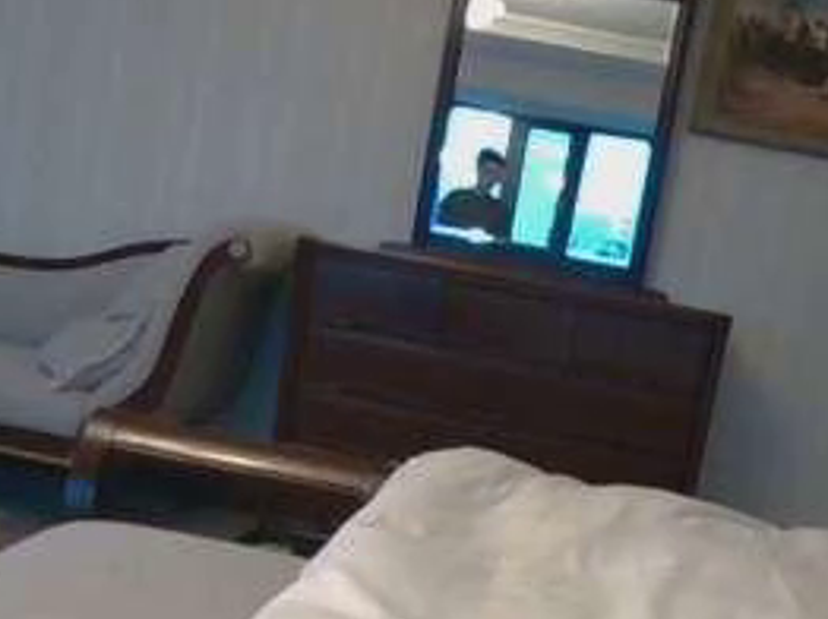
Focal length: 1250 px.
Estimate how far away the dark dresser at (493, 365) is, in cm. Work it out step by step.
Actual size ~ 112.8 cm
Edge pixels: (293, 342), (714, 391)
Size in the image = sqrt((714 - 293)**2 + (391 - 342)**2) = 424 px
Distance from the camera = focal length * actual size / size in the image = 1250 * 112.8 / 424 = 332.5 cm
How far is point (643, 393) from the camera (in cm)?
332.2
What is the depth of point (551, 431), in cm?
334.6
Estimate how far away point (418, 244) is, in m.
3.725
